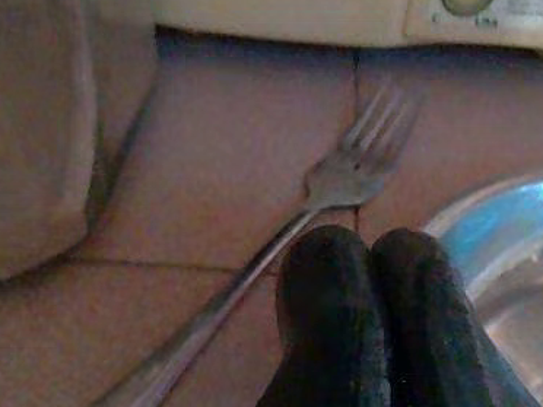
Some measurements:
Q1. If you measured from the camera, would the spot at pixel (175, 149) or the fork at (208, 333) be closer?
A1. The fork at (208, 333)

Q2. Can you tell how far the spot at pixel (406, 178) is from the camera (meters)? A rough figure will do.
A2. 0.20 meters

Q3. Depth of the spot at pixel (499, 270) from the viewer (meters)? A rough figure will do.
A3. 0.17 meters

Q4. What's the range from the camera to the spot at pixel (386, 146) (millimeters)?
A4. 211 millimeters

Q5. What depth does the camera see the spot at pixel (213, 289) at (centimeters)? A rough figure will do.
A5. 17 centimeters

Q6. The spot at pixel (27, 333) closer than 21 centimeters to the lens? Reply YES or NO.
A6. YES

